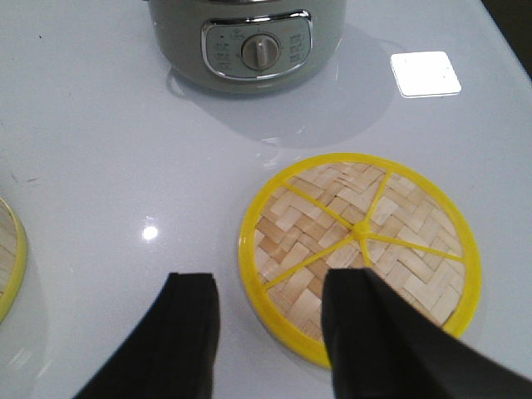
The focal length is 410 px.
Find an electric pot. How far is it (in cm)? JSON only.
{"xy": [249, 41], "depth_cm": 42.9}
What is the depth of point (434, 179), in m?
0.451
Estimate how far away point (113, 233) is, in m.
0.421
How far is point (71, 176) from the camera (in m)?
0.463
